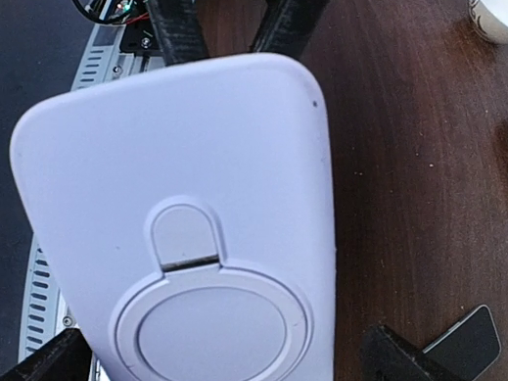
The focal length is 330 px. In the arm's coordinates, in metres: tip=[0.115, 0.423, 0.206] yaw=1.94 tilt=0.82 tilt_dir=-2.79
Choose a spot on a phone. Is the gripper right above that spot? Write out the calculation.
Phone: at (466, 351)
Spot straight below the gripper: (225, 352)
Error right in the picture ≈ 0.249 m
Error up in the picture ≈ -0.061 m
Picture right, in the arm's axes = (cos(yaw), sin(yaw)) = (cos(1.94), sin(1.94)) = (-0.361, 0.933)
Picture up, in the arm's axes = (-sin(yaw), cos(yaw)) = (-0.933, -0.361)
Move = error right × picture right + error up × picture up = 0.249 × (-0.361, 0.933) + (-0.061) × (-0.933, -0.361) = (-0.033, 0.254) m
New position = tip + move = (0.115, 0.423) + (-0.033, 0.254) = (0.082, 0.677) m
Distance to move = √((-0.033)² + 0.254²) = 0.256 m
Lined up (within 0.02 m)? 0.256 ≥ 0.02, so no
